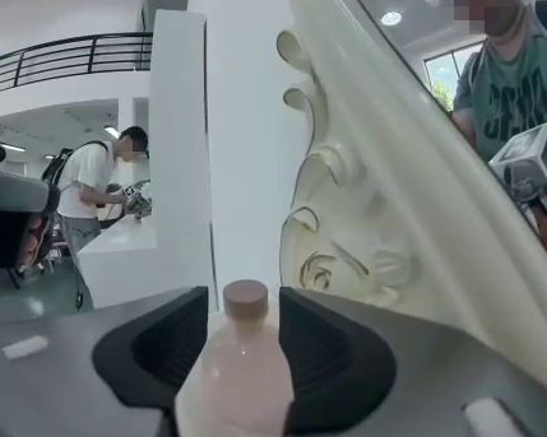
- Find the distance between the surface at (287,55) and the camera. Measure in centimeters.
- 14.3 centimeters
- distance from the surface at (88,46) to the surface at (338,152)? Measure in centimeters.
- 390.7 centimeters
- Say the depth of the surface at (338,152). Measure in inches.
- 4.8 inches
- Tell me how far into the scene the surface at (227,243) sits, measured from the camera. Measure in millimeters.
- 668 millimeters
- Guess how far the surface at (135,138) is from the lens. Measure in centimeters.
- 87.5 centimeters
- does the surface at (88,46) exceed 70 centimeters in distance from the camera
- Yep
